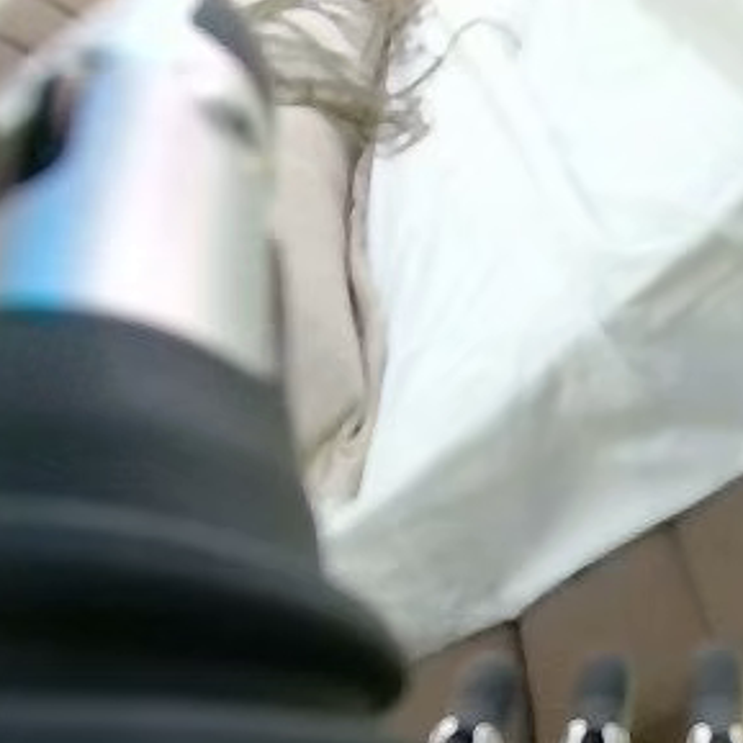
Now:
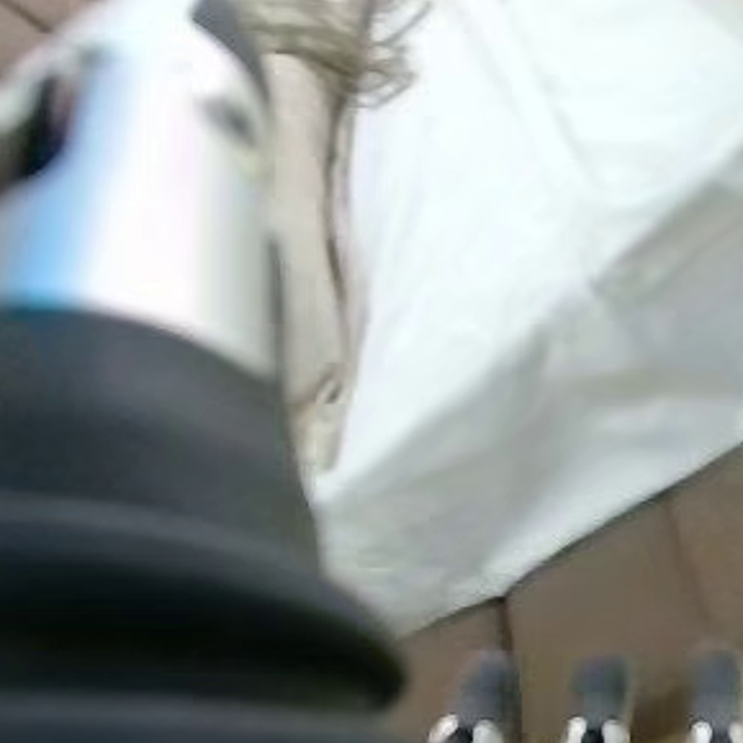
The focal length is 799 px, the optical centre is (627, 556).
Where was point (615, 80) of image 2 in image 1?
[622, 135]
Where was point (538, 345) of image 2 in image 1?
[552, 383]
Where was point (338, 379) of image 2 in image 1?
[359, 414]
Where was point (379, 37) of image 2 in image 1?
[393, 89]
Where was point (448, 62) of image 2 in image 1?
[463, 117]
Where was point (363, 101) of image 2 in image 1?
[379, 151]
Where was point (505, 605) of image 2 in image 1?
[518, 628]
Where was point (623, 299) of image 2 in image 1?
[632, 339]
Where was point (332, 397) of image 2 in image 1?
[354, 432]
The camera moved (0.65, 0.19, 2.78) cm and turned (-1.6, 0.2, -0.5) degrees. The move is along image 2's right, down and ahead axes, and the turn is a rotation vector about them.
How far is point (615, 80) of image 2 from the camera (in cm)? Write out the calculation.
Same point in image 1: (622, 135)
Lens distortion: too large to triangulate
Depth by eye: about 61.0 cm
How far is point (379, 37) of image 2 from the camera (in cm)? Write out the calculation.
Same point in image 1: (393, 89)
Lens distortion: too large to triangulate
Depth by eye: about 92.6 cm
